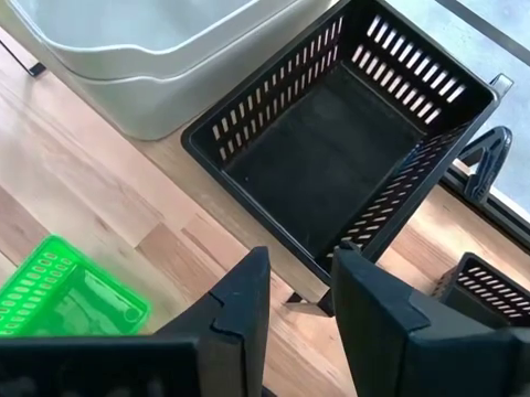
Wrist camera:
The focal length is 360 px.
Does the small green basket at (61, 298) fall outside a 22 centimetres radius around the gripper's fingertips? Yes
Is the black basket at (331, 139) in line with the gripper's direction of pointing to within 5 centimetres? Yes
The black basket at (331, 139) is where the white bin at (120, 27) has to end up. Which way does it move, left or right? Right
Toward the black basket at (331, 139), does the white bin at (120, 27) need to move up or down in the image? Down
